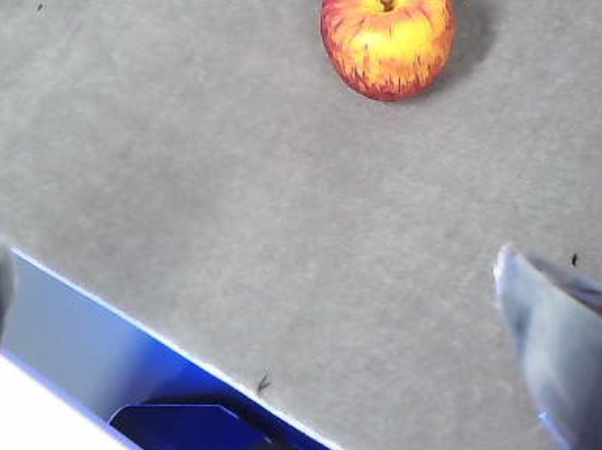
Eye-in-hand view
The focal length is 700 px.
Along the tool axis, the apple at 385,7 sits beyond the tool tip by 24.4 centimeters.
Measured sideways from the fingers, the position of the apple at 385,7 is 6.4 centimeters to the right.
